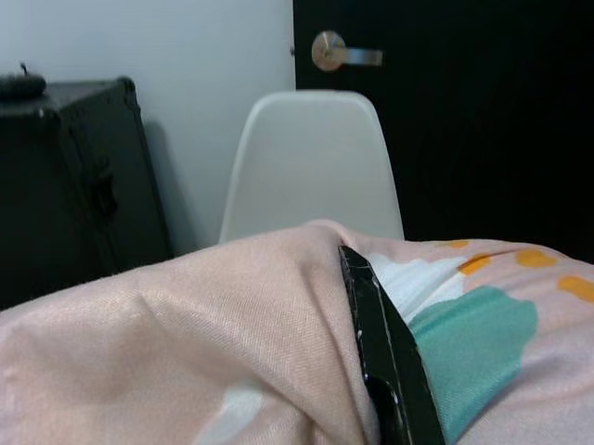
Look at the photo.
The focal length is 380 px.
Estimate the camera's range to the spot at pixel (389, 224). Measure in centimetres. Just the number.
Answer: 72.0
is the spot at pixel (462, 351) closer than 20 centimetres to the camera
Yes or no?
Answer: yes
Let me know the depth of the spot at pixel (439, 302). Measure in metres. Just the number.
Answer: 0.104
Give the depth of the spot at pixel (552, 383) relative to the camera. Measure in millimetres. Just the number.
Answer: 72
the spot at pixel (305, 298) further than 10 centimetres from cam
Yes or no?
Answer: no
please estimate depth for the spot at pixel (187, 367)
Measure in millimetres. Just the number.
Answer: 81
